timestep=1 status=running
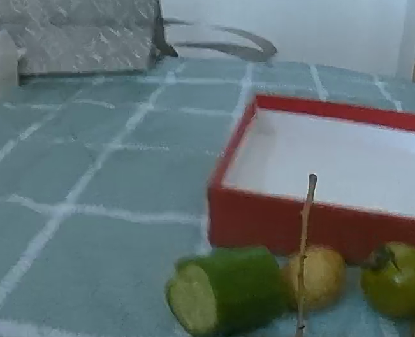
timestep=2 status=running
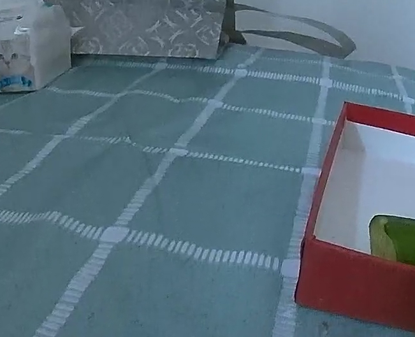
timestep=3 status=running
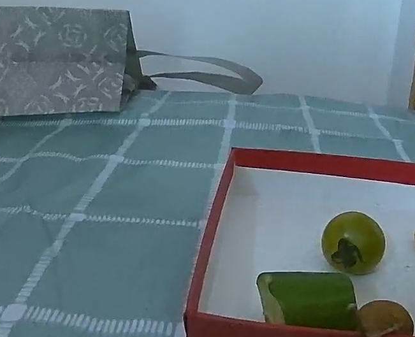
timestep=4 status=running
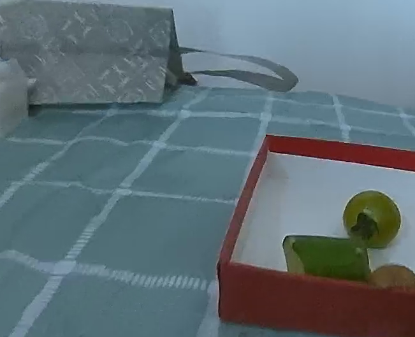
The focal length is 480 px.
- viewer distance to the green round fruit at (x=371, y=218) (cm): 26
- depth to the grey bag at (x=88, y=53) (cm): 57
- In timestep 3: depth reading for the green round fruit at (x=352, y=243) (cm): 24
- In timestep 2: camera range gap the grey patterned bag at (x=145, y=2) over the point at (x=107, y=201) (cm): 26
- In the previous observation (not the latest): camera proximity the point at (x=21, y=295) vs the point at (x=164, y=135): point at (x=21, y=295)
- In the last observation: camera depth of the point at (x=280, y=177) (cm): 37
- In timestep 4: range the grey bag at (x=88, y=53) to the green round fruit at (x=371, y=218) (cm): 42
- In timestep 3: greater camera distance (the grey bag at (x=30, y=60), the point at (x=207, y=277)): grey bag at (x=30, y=60)
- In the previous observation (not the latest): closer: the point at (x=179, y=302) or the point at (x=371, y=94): point at (x=179, y=302)
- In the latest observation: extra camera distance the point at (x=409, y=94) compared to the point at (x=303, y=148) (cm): 45
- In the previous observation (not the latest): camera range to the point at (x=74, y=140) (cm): 46
